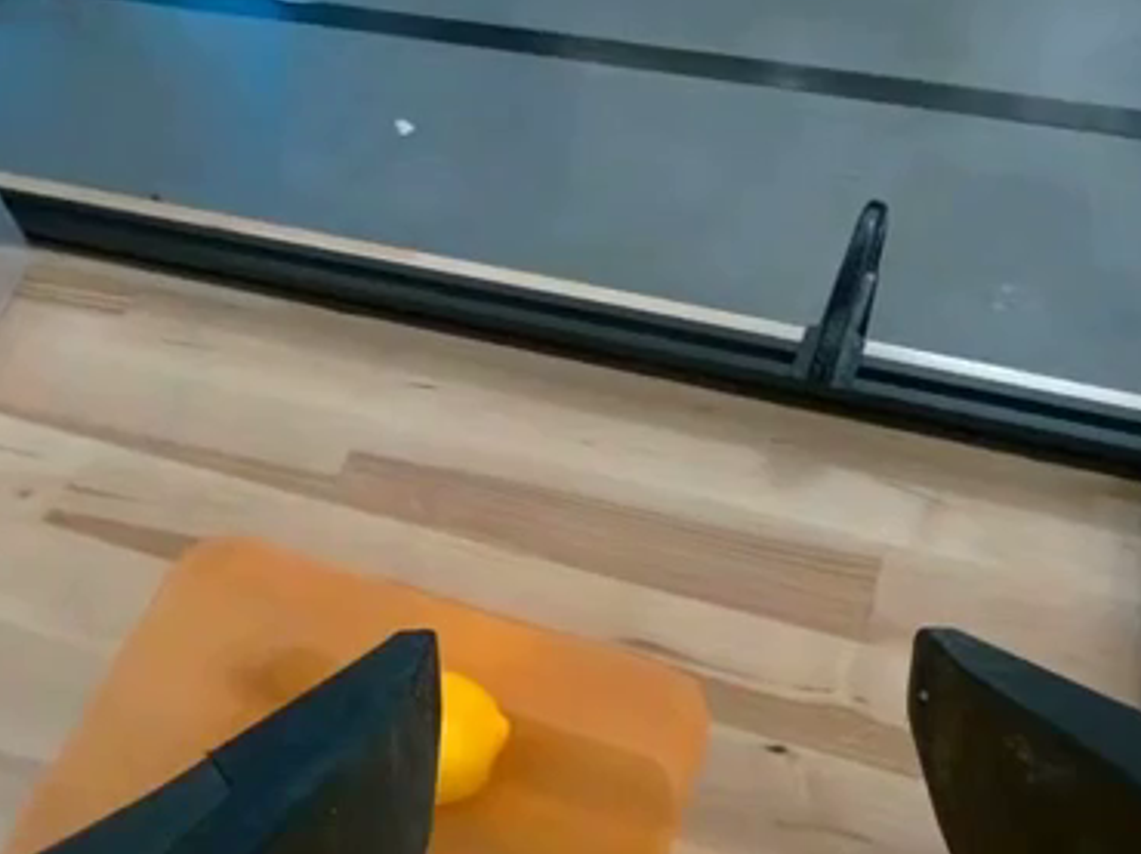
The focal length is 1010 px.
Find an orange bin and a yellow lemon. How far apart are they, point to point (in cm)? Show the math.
Orange bin: at (553, 849), depth ≈ 34.4 cm
Yellow lemon: at (470, 713), depth ≈ 32.8 cm
Offset in the image plane ≈ 5.7 cm
Depth offset = 34.4 - 32.8 = 1.6 cm
Distance = √(offset in the image plane² + depth offset²) = √(5.7² + 1.6²) = 5.9 cm
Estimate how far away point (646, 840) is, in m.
0.34
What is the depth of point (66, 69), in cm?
210.4
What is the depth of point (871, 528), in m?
0.40
